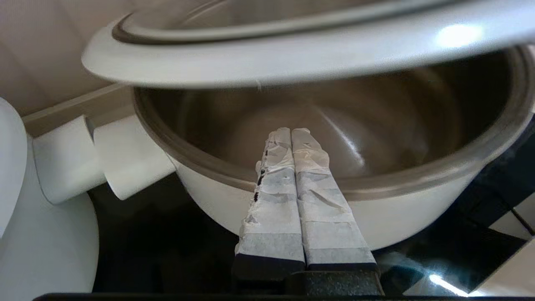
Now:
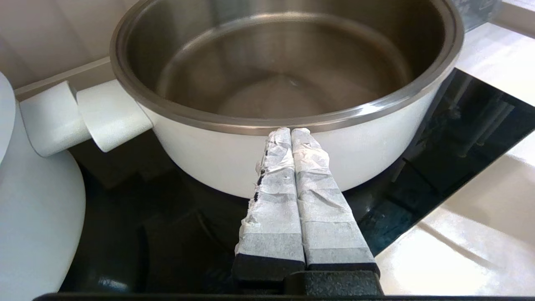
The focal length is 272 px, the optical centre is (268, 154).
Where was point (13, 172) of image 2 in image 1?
[20, 229]
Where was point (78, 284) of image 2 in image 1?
out of view
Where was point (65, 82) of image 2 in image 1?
[82, 117]
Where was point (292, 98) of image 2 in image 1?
[321, 130]
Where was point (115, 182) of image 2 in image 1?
[130, 223]
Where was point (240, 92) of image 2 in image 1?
[265, 123]
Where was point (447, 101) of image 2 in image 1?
hidden
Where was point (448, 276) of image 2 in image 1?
out of view
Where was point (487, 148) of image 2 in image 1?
out of view
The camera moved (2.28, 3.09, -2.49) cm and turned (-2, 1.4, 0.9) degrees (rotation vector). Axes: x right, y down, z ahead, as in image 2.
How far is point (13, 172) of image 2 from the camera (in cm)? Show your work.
In image 1: (20, 229)
Lens distortion: small
With the camera's turn undone = (20, 229) rotated by (2, -1.4, -0.9) degrees = (11, 224)
Parallax in y = 224 − 172 = 52 px
Pixels from centre = 224 − 154 = 70 px
Depth = (focal length × move down − pixels from centre × move ahead) / parallax = (272 × 3.09 − 70 × (-2.49)) / 52 = (840.48 − (-174.3)) / 52 = 1014.78 / 52 = 19.5 cm
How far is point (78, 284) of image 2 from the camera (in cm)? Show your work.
In image 1: out of view, so can't triangulate
Estimated depth ≈ 22.4 cm
